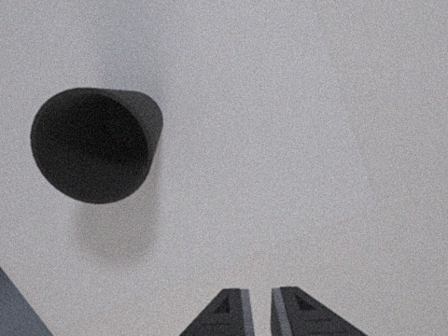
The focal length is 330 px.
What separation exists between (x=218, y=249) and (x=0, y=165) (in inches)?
9.44

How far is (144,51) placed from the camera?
0.30 m

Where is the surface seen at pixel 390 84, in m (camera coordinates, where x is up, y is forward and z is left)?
(0.080, 0.313, -0.158)

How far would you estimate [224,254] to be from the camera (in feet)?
1.21

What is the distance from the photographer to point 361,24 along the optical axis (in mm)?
296

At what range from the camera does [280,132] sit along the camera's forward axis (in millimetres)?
326

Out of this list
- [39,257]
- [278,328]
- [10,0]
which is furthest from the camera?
[39,257]

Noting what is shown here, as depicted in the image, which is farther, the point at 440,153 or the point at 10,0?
the point at 440,153

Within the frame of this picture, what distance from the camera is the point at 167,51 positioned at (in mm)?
303

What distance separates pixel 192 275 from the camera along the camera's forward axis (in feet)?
1.24

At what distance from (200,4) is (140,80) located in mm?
86

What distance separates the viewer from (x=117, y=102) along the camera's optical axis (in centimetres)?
31.4

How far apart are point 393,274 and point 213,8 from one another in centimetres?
34.5

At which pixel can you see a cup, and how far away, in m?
(96,142), 0.294 m

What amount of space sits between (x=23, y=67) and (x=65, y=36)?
51 millimetres

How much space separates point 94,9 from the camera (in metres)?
0.29

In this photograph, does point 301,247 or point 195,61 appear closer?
point 195,61

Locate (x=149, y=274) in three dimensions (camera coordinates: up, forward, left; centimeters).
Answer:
(-12.0, 37.8, 8.4)
